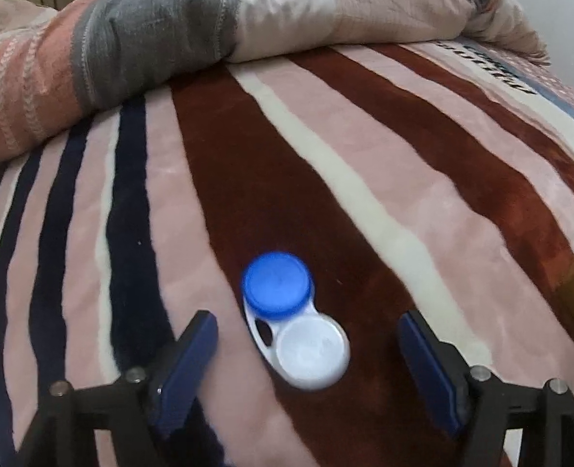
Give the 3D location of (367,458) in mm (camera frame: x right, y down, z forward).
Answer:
(31, 92, 92)

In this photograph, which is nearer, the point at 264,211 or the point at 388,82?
the point at 264,211

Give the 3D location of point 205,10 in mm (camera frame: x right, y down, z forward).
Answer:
(-92, -236, 241)

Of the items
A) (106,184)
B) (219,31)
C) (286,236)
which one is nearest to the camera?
(286,236)

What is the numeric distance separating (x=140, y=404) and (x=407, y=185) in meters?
0.18

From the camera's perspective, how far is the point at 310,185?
0.596 feet

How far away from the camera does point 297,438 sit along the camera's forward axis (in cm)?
9.9

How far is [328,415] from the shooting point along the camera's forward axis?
104mm

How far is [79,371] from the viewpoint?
113 millimetres

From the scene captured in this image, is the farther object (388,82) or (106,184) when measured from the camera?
(388,82)

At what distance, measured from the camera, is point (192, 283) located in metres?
0.14

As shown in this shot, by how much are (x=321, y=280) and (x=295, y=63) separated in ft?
0.98

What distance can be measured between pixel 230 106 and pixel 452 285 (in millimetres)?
237

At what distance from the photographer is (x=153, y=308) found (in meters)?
0.14

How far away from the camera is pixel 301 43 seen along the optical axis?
0.33m

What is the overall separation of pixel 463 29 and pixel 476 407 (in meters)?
0.80

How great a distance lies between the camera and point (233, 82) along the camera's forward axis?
297mm
